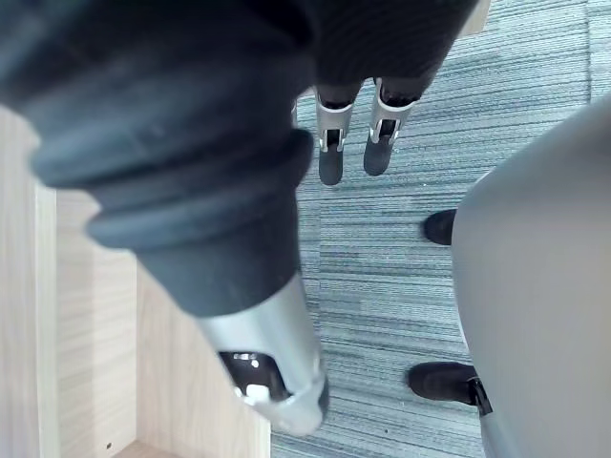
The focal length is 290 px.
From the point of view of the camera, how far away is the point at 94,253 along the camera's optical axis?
643 millimetres

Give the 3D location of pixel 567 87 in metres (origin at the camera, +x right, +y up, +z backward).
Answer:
(0.459, 0.260, -0.483)

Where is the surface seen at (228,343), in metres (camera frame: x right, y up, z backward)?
(-0.016, -0.025, -0.069)

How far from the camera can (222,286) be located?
2.45 inches

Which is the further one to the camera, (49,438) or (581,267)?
(49,438)

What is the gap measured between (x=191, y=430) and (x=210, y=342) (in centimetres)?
78.0

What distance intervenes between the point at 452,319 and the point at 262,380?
22.87 inches

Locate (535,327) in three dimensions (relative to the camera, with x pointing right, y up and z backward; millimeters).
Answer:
(82, -30, -100)

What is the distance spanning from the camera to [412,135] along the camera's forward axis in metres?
0.58

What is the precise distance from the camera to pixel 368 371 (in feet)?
2.01

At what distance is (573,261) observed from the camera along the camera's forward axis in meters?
0.09

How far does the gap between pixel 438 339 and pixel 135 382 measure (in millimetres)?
733

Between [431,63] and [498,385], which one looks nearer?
[431,63]

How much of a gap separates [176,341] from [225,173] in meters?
0.75

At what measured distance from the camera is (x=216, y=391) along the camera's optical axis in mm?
660

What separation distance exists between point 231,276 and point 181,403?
2.573 ft

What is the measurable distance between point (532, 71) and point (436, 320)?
0.48 m

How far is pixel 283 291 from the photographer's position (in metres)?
0.07

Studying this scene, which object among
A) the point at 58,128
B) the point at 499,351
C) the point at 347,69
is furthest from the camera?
the point at 499,351

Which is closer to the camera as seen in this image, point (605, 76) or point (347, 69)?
point (347, 69)

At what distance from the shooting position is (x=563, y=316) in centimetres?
9.2

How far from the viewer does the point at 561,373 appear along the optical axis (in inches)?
3.71

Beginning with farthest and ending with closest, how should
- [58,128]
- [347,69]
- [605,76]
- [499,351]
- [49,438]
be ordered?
[605,76], [49,438], [499,351], [347,69], [58,128]
